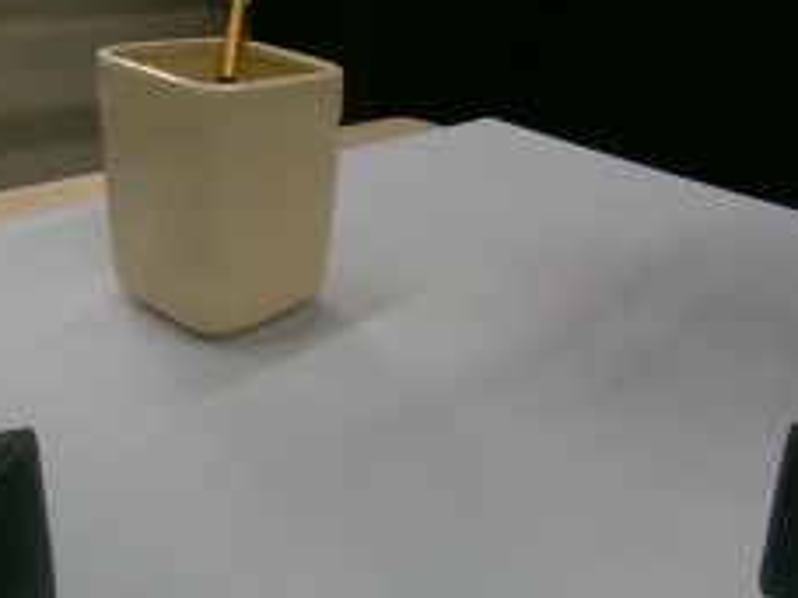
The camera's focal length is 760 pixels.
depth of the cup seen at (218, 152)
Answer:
11 inches
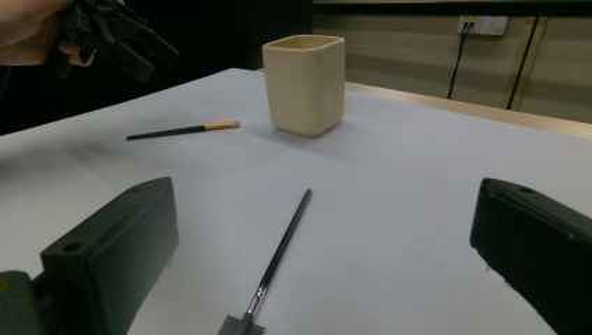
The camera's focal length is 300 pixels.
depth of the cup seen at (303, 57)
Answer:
13 inches
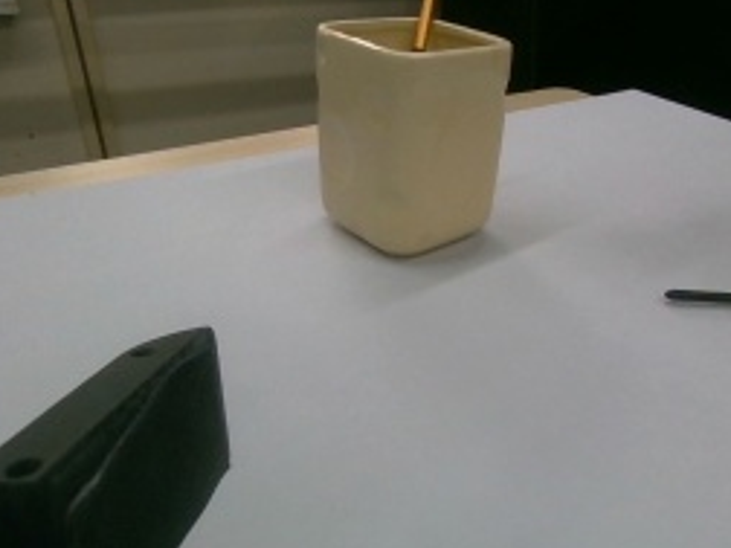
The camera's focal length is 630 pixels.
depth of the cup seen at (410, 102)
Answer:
12 inches
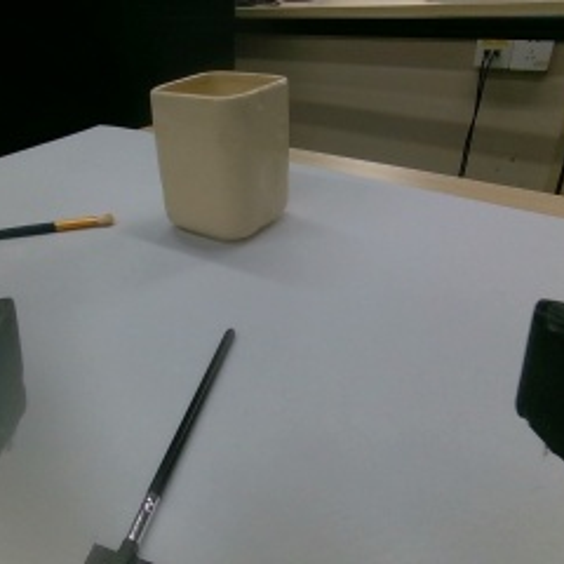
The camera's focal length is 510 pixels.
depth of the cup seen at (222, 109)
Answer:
13 inches
